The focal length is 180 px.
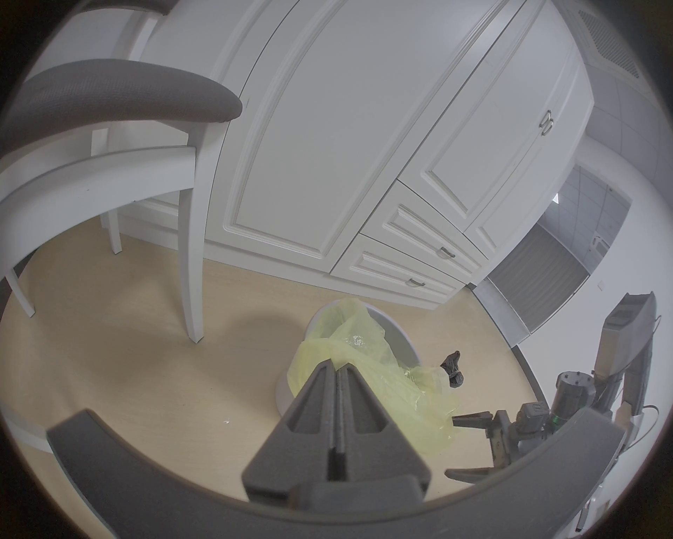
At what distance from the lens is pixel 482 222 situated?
0.594 metres

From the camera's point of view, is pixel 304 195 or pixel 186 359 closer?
pixel 186 359

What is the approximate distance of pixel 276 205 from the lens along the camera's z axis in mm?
418

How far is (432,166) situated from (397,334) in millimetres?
434

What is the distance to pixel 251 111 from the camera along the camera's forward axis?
0.862ft

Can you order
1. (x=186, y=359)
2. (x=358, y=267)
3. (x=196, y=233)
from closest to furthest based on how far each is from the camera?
(x=196, y=233), (x=186, y=359), (x=358, y=267)

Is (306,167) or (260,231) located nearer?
(306,167)

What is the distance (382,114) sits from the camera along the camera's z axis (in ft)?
1.020

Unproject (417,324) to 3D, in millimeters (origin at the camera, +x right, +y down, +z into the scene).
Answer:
(402, 268, 842)

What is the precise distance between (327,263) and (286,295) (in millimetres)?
168

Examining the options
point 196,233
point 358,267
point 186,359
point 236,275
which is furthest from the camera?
point 358,267

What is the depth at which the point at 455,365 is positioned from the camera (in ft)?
1.579

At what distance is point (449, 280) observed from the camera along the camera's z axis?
82.6 centimetres

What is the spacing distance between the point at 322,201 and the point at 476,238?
66.9 cm

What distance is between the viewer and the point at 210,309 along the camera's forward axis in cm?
39.4

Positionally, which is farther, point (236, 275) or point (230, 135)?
point (236, 275)

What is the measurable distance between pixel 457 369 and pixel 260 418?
0.574 metres

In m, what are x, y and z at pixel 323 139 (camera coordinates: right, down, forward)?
(-0.029, -0.277, 0.333)

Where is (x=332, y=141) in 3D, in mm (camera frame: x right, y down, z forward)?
(-9, -275, 341)

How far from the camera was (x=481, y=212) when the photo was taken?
1.832 feet

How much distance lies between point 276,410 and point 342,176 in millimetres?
542

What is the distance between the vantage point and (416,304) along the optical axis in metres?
0.922

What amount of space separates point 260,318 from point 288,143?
0.427 meters
